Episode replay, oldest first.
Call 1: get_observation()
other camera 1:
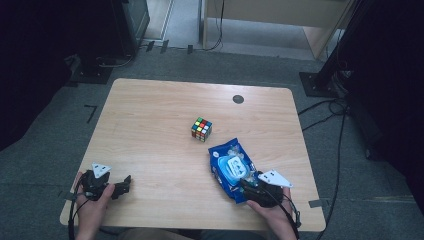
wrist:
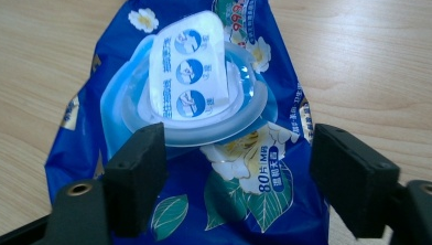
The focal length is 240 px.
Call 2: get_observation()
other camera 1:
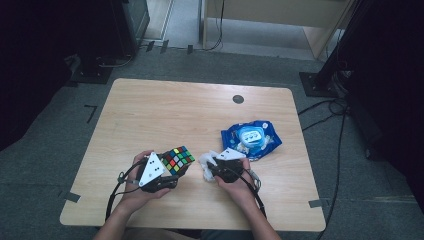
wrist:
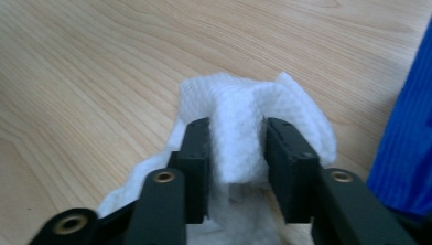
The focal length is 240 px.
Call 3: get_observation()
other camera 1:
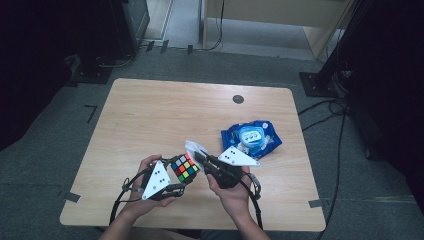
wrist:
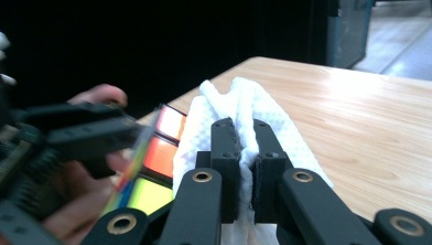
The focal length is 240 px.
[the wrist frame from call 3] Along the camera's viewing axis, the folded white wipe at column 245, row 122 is 92 mm out.
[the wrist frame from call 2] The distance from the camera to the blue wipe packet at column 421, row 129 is 88 mm.
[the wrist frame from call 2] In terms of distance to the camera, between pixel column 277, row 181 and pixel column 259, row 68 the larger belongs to pixel column 259, row 68.
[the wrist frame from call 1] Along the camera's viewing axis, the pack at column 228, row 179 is 131 mm out.
